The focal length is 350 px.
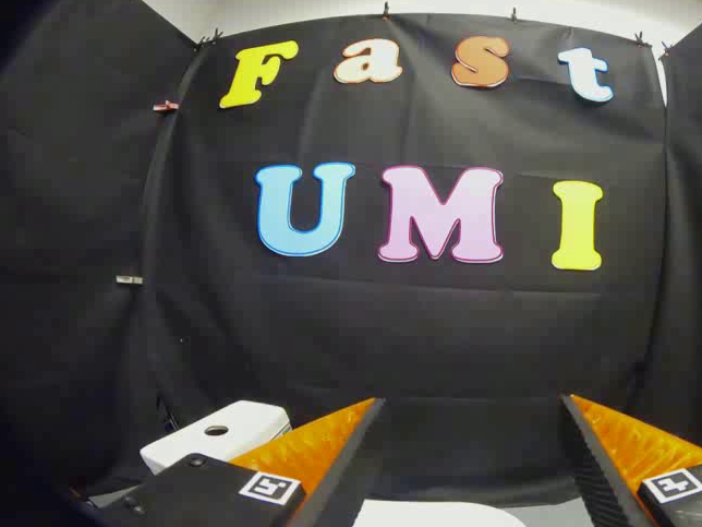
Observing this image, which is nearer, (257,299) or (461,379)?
(461,379)

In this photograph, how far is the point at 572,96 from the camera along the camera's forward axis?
2.755ft

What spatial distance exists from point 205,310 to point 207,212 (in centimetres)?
36.6

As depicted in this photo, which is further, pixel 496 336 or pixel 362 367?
pixel 362 367

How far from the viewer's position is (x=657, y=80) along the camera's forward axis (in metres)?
0.737

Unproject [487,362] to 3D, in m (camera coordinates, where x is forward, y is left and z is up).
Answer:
(0.922, -0.374, -0.336)

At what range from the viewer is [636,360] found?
2.615ft

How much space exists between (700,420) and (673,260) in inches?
23.95

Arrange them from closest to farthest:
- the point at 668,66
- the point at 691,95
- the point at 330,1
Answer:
the point at 691,95
the point at 668,66
the point at 330,1

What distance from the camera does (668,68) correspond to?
688 millimetres

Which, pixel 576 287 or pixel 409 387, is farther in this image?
pixel 409 387

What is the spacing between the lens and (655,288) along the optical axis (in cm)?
77.6

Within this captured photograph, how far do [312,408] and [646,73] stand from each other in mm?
1832

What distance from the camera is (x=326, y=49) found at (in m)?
1.039

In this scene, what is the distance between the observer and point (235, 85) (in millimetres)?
1106

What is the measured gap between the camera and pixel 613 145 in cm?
81.2

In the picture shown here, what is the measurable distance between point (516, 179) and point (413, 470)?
117.4 centimetres

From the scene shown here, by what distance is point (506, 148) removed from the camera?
0.901 meters

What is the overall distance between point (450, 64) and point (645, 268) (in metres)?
0.999

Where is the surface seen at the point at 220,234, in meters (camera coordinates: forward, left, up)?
(1.109, 0.446, 0.100)

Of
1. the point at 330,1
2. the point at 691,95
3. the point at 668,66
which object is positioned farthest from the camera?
the point at 330,1

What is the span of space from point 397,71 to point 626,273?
1046mm

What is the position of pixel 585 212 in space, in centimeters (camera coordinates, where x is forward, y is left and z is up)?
(84.0, -66.9, 17.1)
